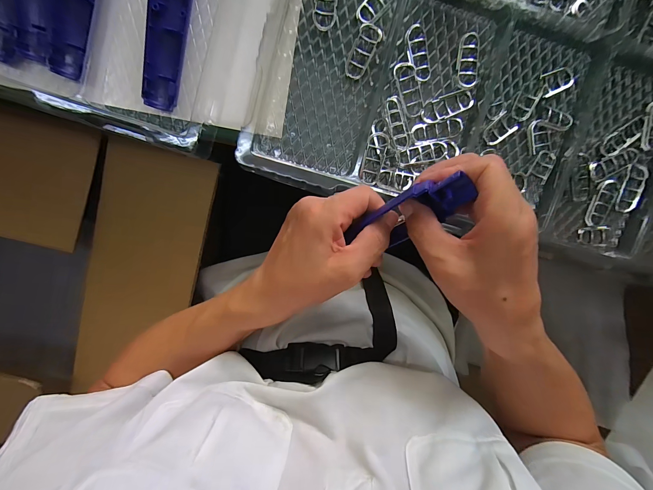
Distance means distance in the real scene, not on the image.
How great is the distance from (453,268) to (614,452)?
2.972 ft

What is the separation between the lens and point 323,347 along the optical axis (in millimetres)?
299

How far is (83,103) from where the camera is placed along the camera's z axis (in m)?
0.273

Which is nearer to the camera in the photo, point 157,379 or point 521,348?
point 521,348

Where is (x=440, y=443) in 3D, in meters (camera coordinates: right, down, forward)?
(0.091, 0.159, 0.232)

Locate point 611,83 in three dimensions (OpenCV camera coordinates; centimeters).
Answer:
(30.2, -17.2, 30.7)

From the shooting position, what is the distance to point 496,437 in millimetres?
236

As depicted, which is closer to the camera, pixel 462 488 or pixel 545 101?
pixel 462 488

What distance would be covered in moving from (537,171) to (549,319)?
0.675 metres

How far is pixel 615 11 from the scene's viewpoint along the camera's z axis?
0.293 meters

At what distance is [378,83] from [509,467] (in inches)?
13.53

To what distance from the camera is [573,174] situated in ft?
1.044

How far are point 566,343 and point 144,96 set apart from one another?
1.013 metres

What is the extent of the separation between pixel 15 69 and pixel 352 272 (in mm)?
380

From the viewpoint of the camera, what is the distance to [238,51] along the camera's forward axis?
0.961ft

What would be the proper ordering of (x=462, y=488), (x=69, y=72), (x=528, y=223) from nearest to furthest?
1. (x=528, y=223)
2. (x=462, y=488)
3. (x=69, y=72)

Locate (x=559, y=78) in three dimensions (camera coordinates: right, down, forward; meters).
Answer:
(0.241, -0.173, 0.301)

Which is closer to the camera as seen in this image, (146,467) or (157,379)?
(146,467)

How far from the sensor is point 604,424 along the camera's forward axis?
25.62 inches

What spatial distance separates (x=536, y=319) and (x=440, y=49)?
27.0cm

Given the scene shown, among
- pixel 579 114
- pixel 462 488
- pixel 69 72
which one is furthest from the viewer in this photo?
pixel 579 114

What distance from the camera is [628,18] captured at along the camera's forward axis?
294 millimetres

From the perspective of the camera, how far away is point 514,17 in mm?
273
